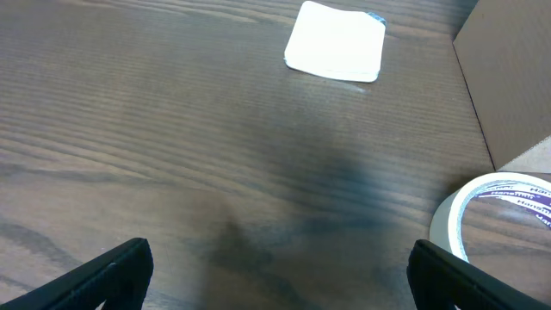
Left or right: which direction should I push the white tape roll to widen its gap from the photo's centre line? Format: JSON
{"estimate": "right"}
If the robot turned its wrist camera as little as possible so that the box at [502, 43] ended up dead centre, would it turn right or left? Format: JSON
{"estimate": "right"}
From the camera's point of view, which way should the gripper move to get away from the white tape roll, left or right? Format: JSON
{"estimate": "left"}
